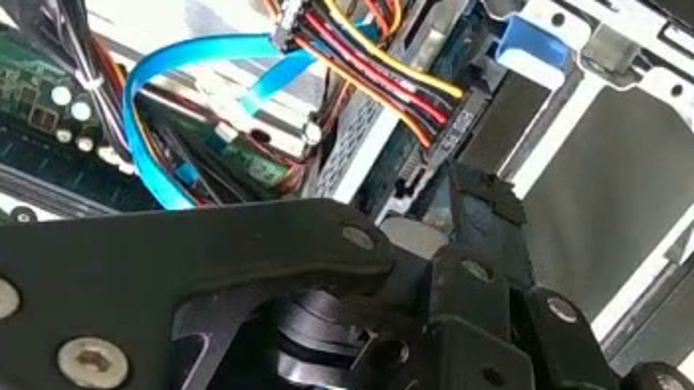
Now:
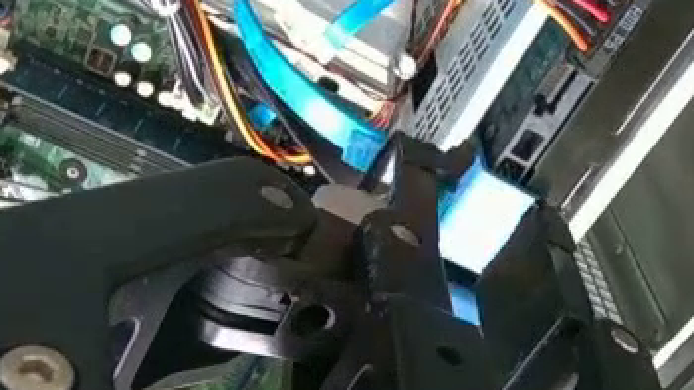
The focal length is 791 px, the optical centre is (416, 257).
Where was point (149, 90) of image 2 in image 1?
[89, 145]
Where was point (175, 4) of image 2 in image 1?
[98, 79]
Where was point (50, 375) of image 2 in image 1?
on the gripper
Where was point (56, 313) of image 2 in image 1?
on the gripper
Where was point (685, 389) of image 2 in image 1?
out of view
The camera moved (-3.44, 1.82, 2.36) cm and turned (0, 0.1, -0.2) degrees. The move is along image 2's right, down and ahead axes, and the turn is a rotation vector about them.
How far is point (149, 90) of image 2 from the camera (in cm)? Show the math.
In image 1: (89, 145)
Lens distortion: small
Corrected for the turn = (89, 145) rotated by (0, -0.1, 0.2) degrees = (88, 144)
Parallax in x = 88 - 149 = -61 px
Pixels from centre = 88 - 416 = -328 px
Depth = (focal length × move right - pixels from centre × move ahead) / parallax = (791 × (-3.44) - (-328) × 2.36) / (-61) = (-2721.04 - (-774.08)) / (-61) = -1946.96 / (-61) = 31.9 cm
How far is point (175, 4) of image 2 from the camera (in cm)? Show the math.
In image 1: (98, 79)
Lens distortion: small
Corrected for the turn = (98, 79) rotated by (0, -0.1, 0.2) degrees = (97, 78)
Parallax in x = 97 - 175 = -78 px
Pixels from centre = 97 - 416 = -319 px
Depth = (focal length × move right - pixels from centre × move ahead) / parallax = (791 × (-3.44) - (-319) × 2.36) / (-78) = (-2721.04 - (-752.84)) / (-78) = -1968.2 / (-78) = 25.2 cm
